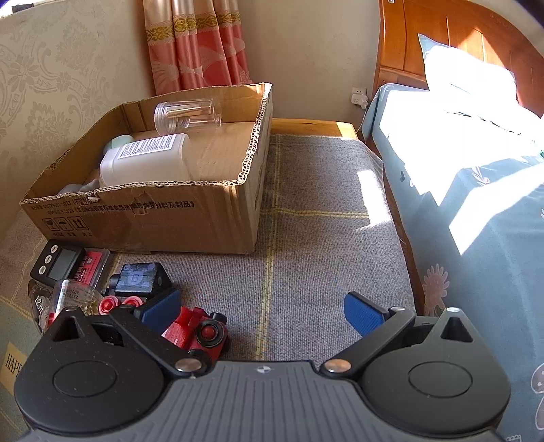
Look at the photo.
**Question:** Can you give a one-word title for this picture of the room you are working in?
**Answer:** Bedroom

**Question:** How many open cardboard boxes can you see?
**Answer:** I can see one open cardboard box.

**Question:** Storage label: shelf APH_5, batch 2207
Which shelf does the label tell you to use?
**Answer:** Shelf APH_5

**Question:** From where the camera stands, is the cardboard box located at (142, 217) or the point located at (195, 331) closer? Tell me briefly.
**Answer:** Should be the point located at (195, 331).

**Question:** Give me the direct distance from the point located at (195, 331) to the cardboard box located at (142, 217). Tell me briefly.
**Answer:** Around 9.7 centimetres.

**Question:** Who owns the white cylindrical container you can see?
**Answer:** I can't tell who owns it from the photo.

